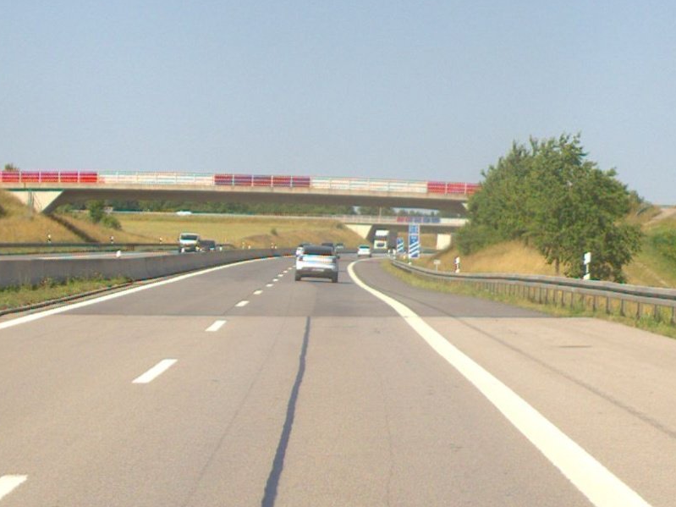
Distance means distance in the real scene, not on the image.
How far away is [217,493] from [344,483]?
1.10 metres

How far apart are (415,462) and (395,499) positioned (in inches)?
108

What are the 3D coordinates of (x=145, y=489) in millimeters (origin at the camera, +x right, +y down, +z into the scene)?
(-1120, 1367, 16912)

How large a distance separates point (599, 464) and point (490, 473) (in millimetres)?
1019

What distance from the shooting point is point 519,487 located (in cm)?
1738

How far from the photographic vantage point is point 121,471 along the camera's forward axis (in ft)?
60.7

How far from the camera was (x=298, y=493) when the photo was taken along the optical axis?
16.5 metres

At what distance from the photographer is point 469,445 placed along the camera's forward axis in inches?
810

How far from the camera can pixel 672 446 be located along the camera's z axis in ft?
68.1

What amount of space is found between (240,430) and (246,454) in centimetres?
276

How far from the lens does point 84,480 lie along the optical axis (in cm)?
1765

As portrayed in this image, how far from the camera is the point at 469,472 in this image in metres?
18.5

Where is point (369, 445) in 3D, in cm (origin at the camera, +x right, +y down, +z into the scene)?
(22, 135, 2049)

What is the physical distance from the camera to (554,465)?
61.9 ft

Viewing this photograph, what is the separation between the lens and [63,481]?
57.7 feet

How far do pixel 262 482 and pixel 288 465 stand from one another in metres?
0.99

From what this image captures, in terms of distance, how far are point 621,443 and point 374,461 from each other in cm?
259

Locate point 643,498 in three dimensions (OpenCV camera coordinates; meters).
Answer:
(1.78, 1.42, 16.89)
